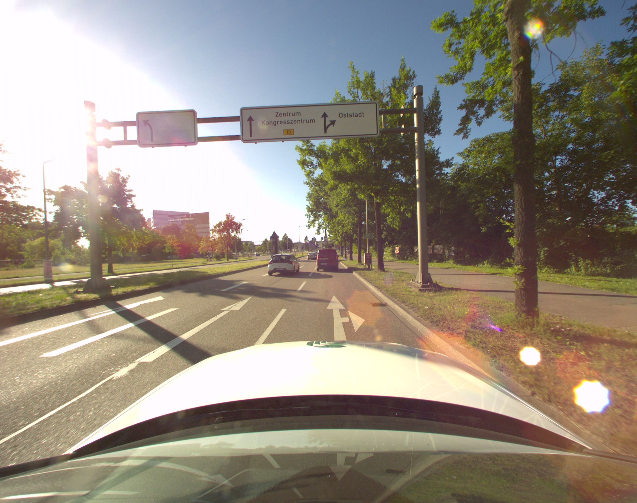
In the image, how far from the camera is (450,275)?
38.4ft

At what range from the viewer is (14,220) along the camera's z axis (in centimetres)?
1694

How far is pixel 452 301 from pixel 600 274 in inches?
411

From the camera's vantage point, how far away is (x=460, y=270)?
534 inches

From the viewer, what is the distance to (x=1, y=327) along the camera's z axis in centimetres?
518

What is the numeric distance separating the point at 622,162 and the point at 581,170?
1.09 metres

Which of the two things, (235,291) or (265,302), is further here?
(235,291)

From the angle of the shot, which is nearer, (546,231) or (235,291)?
(235,291)

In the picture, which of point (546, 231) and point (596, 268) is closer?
point (596, 268)

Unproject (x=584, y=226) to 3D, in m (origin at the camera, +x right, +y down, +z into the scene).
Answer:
(13.84, -1.24, 12.62)

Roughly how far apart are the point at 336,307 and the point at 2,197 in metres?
22.9

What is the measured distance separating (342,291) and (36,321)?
8263 mm

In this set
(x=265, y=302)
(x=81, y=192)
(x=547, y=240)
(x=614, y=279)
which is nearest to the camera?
(x=265, y=302)

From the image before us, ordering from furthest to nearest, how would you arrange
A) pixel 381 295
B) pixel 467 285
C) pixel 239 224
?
pixel 239 224 > pixel 467 285 > pixel 381 295

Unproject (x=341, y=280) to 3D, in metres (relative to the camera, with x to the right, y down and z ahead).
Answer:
(1.00, 1.59, 12.43)

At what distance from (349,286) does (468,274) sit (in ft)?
19.6

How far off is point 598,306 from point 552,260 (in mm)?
9996

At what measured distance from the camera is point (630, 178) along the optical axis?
8369 millimetres

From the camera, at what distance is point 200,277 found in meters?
13.9

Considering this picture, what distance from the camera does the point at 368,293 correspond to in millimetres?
8649

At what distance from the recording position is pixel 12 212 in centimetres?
1591

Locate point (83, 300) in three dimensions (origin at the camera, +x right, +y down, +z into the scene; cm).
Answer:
(-722, 151, 720)

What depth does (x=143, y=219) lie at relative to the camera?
26114mm
